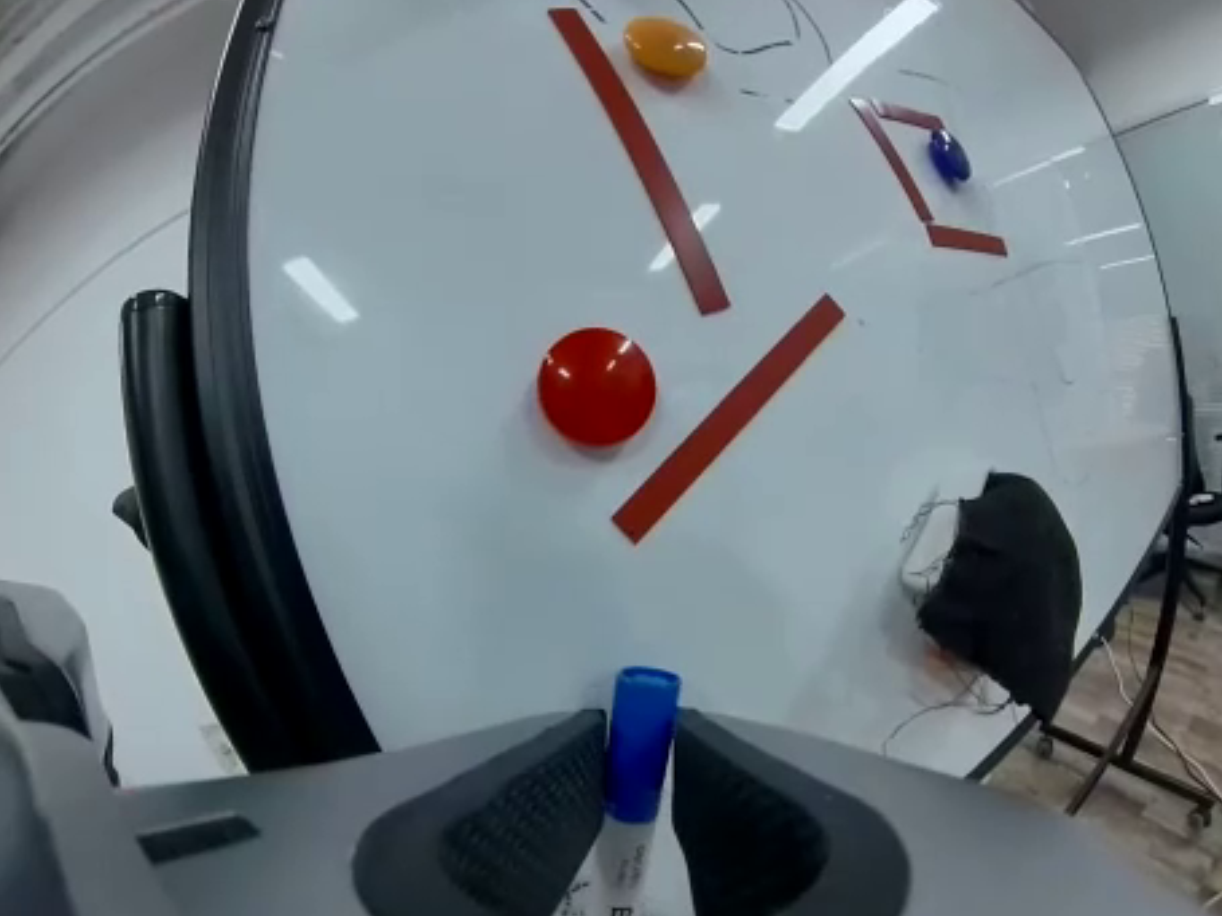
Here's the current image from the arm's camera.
Operator: From the camera, how far is the blue cap @ (643, 713)?
Options: 16 cm | 11 cm
Robot: 11 cm
Operator: Set the gripper width for the red magnet @ (594, 374): how wide is it? A rough figure will do.
Robot: 3 cm
